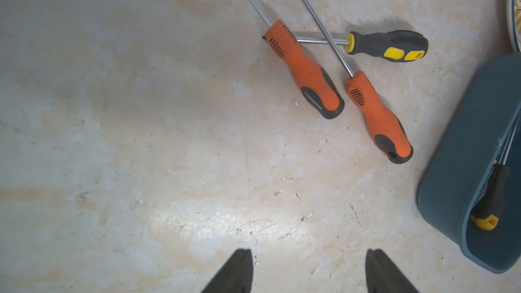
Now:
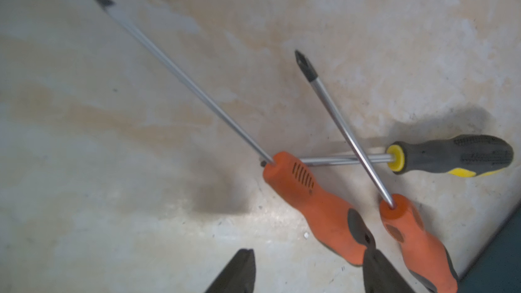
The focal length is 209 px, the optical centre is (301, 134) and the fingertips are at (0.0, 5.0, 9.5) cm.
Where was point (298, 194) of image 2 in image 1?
[288, 46]
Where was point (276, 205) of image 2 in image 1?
[274, 73]
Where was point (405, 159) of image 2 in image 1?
[354, 41]
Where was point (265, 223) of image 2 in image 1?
[267, 86]
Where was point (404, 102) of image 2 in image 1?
[351, 9]
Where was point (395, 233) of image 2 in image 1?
[357, 98]
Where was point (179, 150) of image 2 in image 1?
[212, 21]
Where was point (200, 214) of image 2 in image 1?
[225, 71]
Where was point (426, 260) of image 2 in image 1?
[383, 120]
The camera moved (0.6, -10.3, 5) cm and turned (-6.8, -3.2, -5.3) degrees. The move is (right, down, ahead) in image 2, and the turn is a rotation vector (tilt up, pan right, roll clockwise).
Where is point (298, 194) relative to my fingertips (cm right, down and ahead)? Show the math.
Match in image 1: (288, 46)
Lens distortion: small, but non-square pixels can throw off triangulation
Depth ≈ 9.6 cm
Right of the camera ≈ -0.1 cm
Down from the camera ≈ 2.5 cm
Offset = (right, down, depth) − fingertips = (-0.1, 2.5, 9.6) − (0.0, 5.0, 9.5) = (-0.1, -2.5, 0.1) cm
Would the fingertips close on that exact spot? no
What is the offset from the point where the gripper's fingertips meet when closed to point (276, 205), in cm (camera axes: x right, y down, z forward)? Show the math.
Match in image 1: (274, 73)
Lens distortion: small
Without the rotation = (274, 73) rotated by (6.8, 3.2, 5.3) degrees = (292, 44)
Parallax in y = 44 − 205 = -161 px
Pixels from centre = 44 − 134 = -90 px
Depth = (focal length × move down − pixels from centre × move ahead) ÷ parallax = (209 × (-10.3) − (-90) × 5) ÷ (-161) = (-2152.7 − (-450)) ÷ (-161) = -1702.7 ÷ (-161) = 10.6 cm
Right of the camera ≈ -1.3 cm
Down from the camera ≈ 3.3 cm
Offset = (right, down, depth) − fingertips = (-1.3, 3.3, 10.6) − (0.0, 5.0, 9.5) = (-1.3, -1.7, 1.1) cm
Would the fingertips close on that exact spot? no
